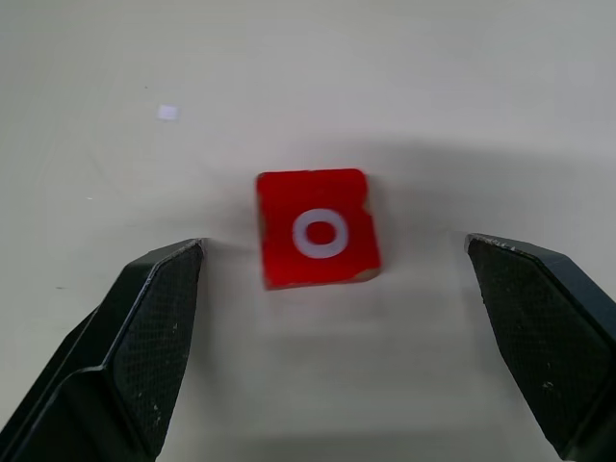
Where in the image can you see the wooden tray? No wooden tray in this image.
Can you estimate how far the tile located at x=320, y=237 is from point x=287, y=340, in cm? 2.8 cm.
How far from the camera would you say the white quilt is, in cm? No white quilt in view.
